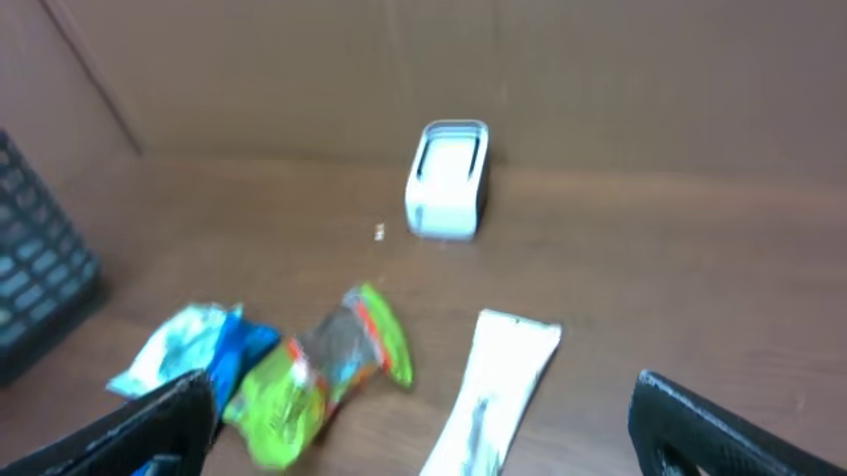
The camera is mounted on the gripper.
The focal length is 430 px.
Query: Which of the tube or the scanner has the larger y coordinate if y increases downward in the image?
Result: The tube
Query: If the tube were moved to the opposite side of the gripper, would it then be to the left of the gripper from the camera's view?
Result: Yes
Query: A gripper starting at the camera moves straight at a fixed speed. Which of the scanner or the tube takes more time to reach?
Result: The scanner
